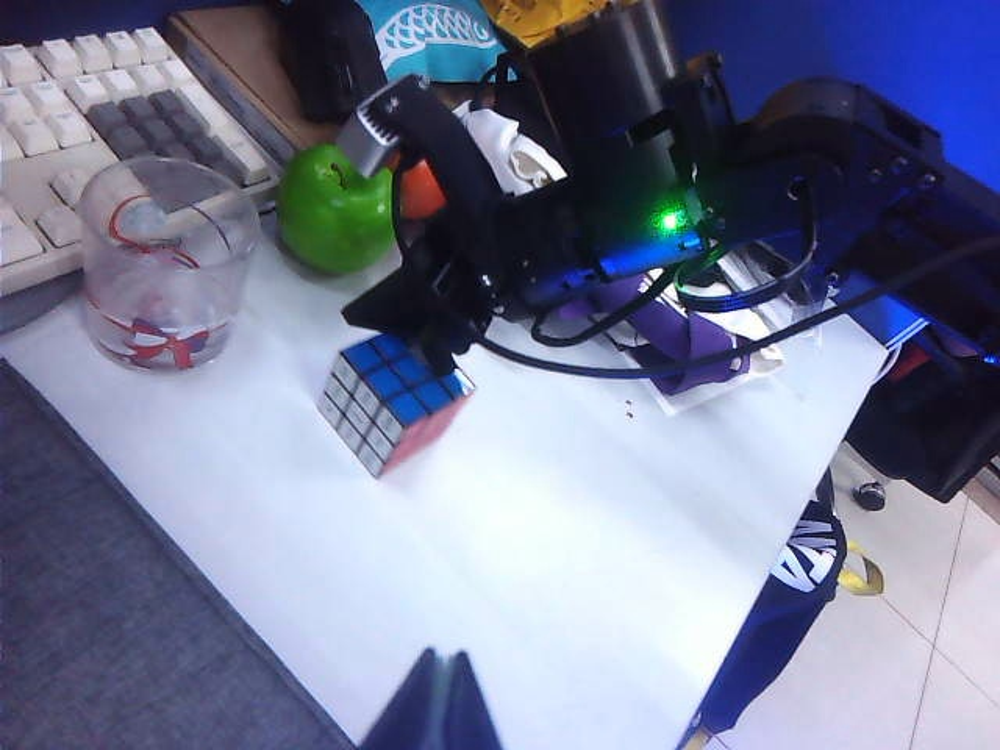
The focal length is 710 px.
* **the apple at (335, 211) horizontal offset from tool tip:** 10.4 cm to the left
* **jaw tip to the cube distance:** 28.5 cm
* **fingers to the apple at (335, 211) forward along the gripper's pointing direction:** 36.6 cm
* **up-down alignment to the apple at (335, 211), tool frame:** 4.3 cm down
